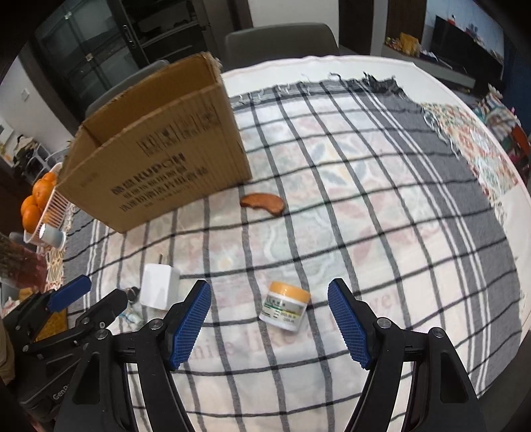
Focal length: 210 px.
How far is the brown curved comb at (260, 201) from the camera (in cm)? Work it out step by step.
Physical size ≈ 5.6 cm
Opposite edges: (242, 196), (285, 208)
Apparent size = √((285 − 242)² + (208 − 196)²) = 45 px
Depth = focal length × physical size ÷ apparent size = 210 × 5.6 ÷ 45 = 26.1 cm
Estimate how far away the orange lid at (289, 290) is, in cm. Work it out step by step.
Physical size ≈ 3.8 cm
Opposite edges: (270, 284), (310, 298)
Apparent size = √((310 − 270)² + (298 − 284)²) = 42 px
Depth = focal length × physical size ÷ apparent size = 210 × 3.8 ÷ 42 = 19.0 cm
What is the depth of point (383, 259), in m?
0.208
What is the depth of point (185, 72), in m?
0.210
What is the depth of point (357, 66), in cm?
40.8
